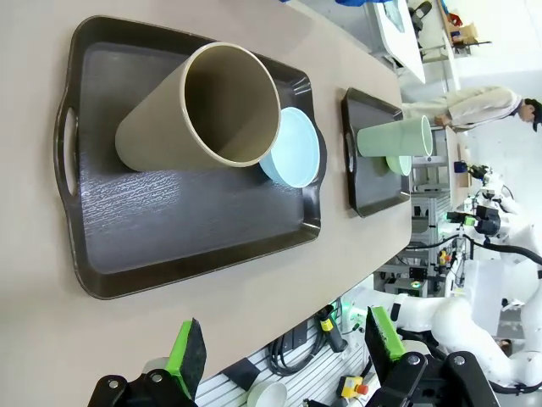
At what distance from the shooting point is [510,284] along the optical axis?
10.238 feet

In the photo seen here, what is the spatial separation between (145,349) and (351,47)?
0.775 meters

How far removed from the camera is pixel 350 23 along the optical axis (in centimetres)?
286.0

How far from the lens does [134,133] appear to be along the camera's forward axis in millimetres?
234

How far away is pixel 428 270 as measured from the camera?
2.164 m

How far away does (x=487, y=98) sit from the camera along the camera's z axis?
168.7cm

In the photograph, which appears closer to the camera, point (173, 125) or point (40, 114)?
point (173, 125)

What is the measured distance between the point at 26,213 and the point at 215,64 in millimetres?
216

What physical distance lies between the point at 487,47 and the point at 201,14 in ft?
15.414

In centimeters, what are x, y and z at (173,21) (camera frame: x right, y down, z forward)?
(-12.4, -24.0, 33.0)

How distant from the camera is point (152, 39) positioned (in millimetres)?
300

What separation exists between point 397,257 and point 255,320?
2546 millimetres

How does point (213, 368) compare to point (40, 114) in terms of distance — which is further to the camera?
point (213, 368)

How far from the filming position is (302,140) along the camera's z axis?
1.429 ft

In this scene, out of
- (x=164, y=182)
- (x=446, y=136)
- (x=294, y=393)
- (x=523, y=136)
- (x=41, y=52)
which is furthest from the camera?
(x=523, y=136)

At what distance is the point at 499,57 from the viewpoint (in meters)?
3.045

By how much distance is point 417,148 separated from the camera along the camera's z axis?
0.577 m

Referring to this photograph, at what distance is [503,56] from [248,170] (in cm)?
466.3

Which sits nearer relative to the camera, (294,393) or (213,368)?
(213,368)

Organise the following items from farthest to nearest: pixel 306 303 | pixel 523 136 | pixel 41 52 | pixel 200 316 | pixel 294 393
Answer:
pixel 523 136 > pixel 294 393 > pixel 306 303 > pixel 200 316 > pixel 41 52

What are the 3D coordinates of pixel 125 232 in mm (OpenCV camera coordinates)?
(-151, 26, 298)

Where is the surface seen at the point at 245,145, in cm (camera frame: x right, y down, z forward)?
(-1.9, -5.0, 23.9)

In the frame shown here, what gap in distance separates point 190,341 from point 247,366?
57.9 cm
